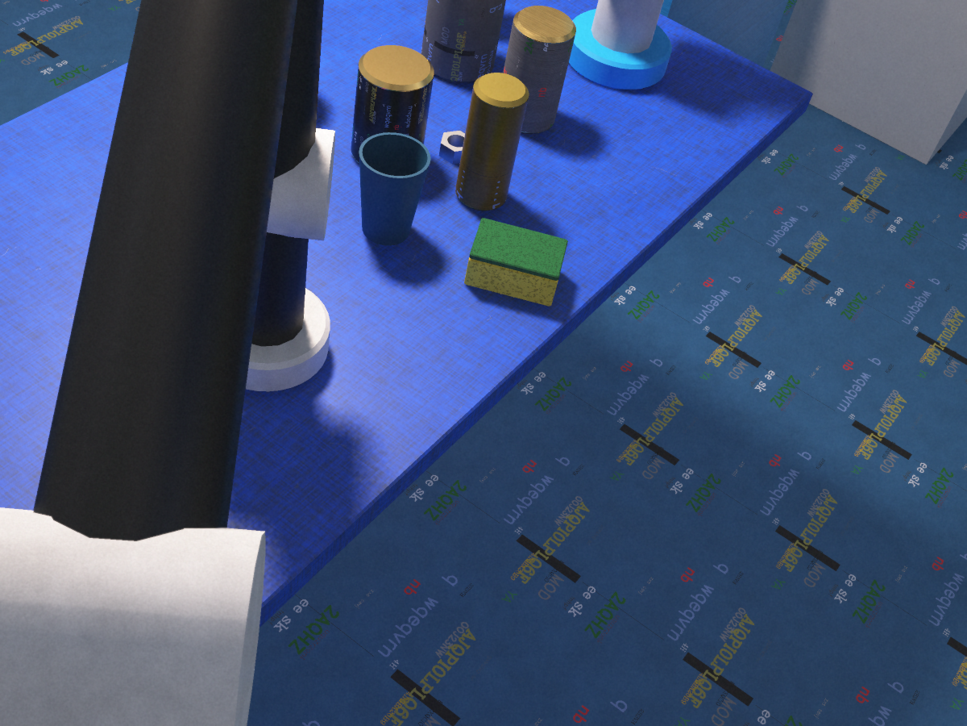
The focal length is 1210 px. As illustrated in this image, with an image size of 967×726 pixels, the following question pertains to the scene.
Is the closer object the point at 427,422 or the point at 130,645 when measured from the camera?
the point at 130,645

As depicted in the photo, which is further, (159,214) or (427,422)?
(427,422)

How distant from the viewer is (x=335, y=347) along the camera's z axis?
106.3cm

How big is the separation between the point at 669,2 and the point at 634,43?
89.0 cm

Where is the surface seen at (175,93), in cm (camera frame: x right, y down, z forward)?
(-11.6, -10.1, 45.2)

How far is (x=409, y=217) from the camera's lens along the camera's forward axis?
1142 millimetres

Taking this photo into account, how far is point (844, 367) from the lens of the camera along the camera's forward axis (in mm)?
2452

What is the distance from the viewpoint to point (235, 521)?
0.93m

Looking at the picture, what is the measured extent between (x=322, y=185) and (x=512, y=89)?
1.051ft

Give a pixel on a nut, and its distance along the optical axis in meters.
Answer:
(452, 146), 1.252 meters

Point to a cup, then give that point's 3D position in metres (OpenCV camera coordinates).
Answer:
(389, 192), at (-0.086, -0.156, 1.102)

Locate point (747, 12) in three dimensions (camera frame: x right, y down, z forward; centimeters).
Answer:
(57.1, -75.7, 260.8)

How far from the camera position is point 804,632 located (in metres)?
2.01

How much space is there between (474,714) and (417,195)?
98.0 centimetres

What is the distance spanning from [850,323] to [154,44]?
2.27 metres

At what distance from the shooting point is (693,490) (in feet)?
7.15

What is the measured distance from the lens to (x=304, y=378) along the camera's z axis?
1.02m

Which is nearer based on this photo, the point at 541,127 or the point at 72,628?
the point at 72,628

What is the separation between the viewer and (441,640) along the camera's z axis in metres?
1.90
